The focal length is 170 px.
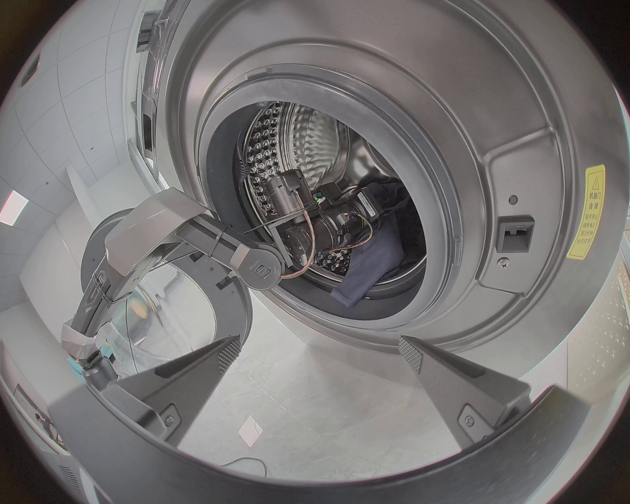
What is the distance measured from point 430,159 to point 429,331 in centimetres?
17.4

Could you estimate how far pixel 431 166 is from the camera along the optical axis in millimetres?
69

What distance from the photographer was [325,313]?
11.28 inches

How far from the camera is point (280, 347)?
2.154 ft

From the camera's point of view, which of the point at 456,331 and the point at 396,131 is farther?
the point at 456,331

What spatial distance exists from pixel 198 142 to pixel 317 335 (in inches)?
17.28

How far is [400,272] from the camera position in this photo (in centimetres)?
23.4

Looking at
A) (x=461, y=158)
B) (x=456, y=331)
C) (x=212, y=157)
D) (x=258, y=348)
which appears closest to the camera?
(x=461, y=158)

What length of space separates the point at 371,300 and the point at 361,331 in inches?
2.16

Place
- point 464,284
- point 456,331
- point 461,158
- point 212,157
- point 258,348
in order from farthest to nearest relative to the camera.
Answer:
point 258,348, point 212,157, point 456,331, point 464,284, point 461,158

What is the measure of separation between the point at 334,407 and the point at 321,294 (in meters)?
0.374

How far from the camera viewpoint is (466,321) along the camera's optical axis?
0.383 feet

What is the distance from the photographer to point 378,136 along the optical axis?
73mm

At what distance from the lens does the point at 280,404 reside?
0.444 metres

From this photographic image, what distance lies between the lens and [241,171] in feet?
0.767

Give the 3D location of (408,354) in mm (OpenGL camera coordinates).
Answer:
(53, -60, -82)

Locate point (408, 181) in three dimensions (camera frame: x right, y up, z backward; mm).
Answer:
(49, 37, -80)

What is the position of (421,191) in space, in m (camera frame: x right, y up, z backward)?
(0.056, 0.032, -0.080)

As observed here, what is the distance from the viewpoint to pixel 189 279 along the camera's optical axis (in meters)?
0.287

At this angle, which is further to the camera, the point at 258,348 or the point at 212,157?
the point at 258,348

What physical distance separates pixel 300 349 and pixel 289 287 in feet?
1.392

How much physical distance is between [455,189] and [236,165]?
0.265 meters

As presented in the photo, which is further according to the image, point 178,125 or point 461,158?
point 178,125
